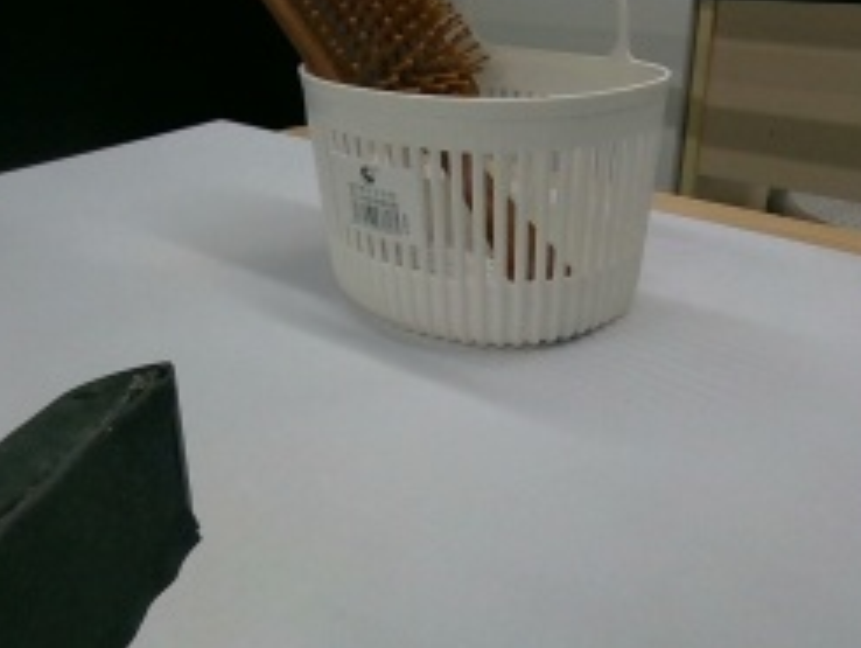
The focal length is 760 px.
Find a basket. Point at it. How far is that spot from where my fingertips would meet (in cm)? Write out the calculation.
Where the fingertips would meet: pixel (531, 387), depth ≈ 11.2 cm
Basket: pixel (484, 190), depth ≈ 27.9 cm
Forward = object depth − fingertip depth = 27.9 − 11.2 = 16.7 cm
Right of the fingertips ≈ -0.4 cm
Down from the fingertips ≈ -6.2 cm
Distance = √(forward² + right² + down²) = √(16.7² + (-0.4)² + (-6.2)²) = 17.8 cm
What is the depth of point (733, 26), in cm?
135.5
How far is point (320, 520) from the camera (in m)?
0.225
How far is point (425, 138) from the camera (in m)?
0.269
